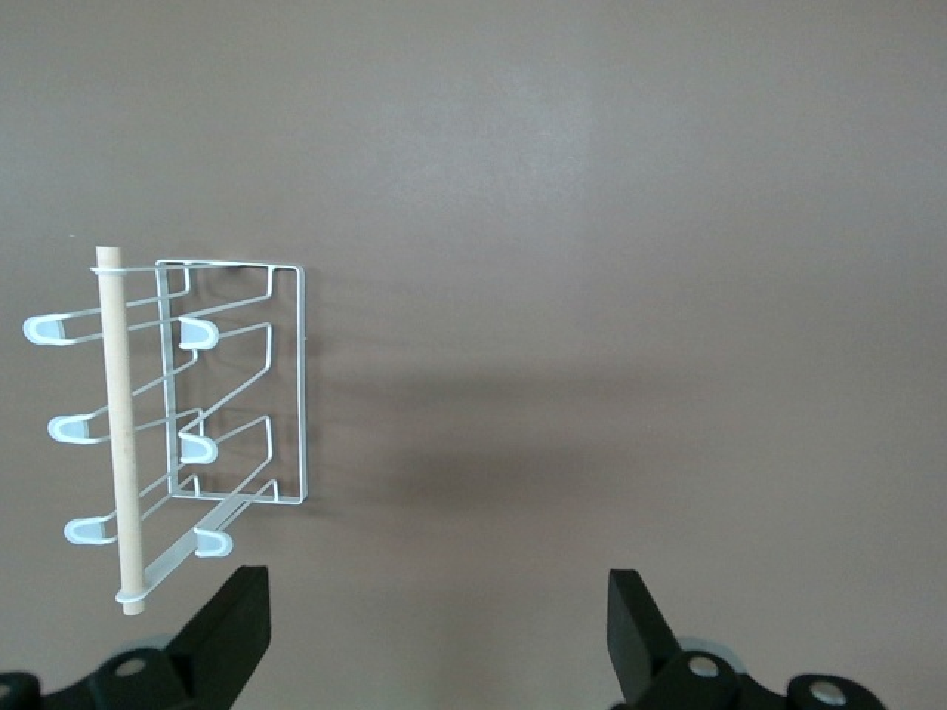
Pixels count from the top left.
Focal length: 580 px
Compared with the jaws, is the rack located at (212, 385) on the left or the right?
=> Left.
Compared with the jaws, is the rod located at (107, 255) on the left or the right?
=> Left.
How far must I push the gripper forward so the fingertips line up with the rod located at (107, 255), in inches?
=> 7.0 in.
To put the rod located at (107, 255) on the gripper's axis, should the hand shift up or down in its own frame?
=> Up.
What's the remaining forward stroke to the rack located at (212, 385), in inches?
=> 14.8 in.
